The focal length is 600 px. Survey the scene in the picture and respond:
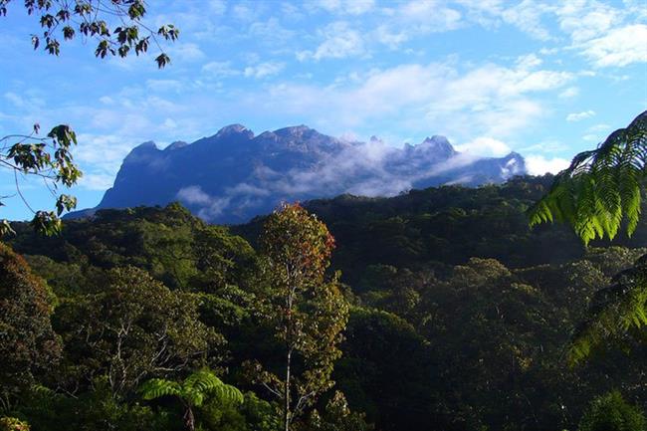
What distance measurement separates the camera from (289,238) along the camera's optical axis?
32.9 ft

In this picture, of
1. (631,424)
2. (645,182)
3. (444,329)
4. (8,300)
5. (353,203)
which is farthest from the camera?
(353,203)

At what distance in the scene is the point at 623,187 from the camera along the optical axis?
394cm

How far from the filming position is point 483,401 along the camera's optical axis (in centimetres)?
1612

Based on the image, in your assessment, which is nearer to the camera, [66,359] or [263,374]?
[263,374]

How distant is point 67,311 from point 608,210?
15.9 metres

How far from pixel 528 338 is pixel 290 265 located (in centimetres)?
1004

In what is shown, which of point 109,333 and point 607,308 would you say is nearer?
point 607,308

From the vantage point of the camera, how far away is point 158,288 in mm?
15078

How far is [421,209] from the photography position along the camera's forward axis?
57000mm

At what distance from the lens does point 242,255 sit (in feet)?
104

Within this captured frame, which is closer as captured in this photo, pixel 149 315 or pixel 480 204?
pixel 149 315

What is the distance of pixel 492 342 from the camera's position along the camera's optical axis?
17281mm

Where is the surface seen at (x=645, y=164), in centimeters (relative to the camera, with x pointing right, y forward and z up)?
(208, 387, 33)

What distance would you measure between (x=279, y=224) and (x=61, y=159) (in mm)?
5761

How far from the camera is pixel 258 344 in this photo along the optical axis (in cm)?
2069

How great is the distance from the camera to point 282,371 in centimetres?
1961

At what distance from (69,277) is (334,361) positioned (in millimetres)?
20260

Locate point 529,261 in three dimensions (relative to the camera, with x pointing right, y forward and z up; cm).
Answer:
(1191, 3469, -265)

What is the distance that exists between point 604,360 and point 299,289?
987cm

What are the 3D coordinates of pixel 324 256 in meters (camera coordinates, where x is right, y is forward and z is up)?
(0.03, 10.48, -0.71)

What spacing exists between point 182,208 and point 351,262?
16.0m

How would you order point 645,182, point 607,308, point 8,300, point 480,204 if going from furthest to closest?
1. point 480,204
2. point 8,300
3. point 607,308
4. point 645,182
